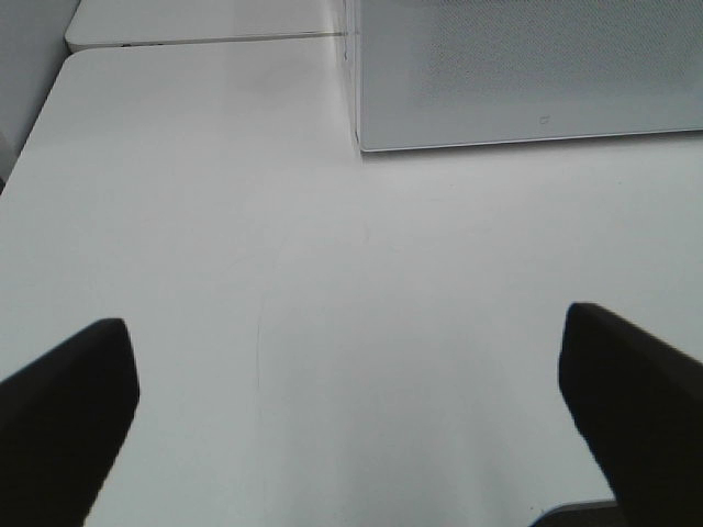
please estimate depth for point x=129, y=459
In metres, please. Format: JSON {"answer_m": 0.36}
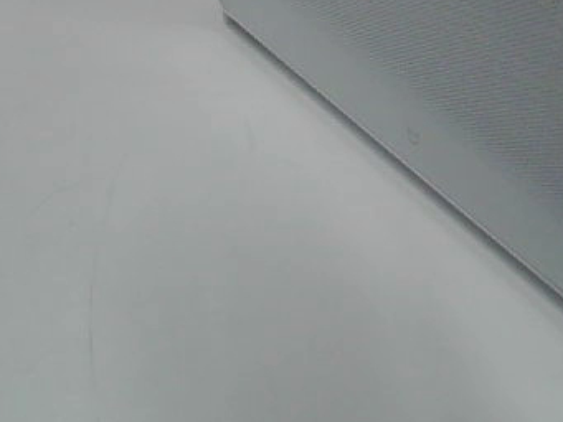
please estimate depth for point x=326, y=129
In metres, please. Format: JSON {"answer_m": 0.48}
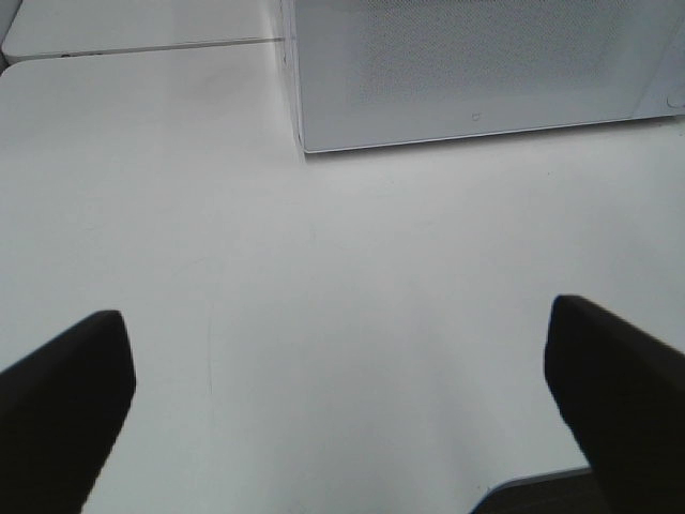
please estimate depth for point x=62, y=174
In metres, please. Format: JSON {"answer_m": 0.54}
